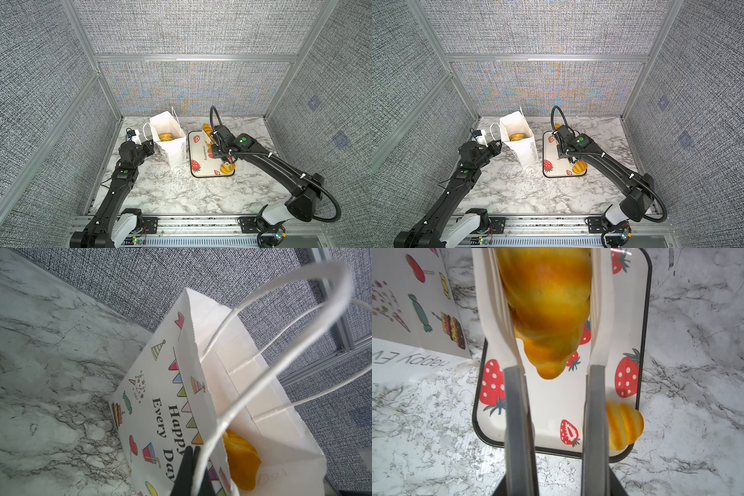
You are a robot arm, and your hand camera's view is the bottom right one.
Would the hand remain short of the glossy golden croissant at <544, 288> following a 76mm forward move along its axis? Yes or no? no
